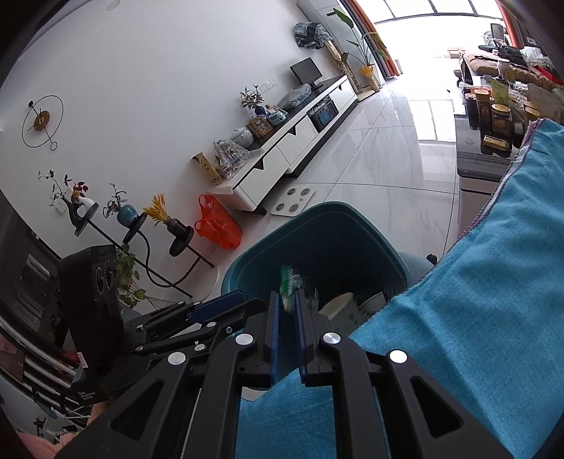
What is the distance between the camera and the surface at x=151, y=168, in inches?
47.9 in.
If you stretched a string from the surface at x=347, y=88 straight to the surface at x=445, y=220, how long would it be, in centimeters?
196.1 cm.
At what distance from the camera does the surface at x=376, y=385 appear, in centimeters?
6.3 cm.
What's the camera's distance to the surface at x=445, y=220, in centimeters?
77.7 cm.
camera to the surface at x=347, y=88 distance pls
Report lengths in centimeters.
187.4 cm.
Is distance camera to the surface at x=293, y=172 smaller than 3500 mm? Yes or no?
Yes.
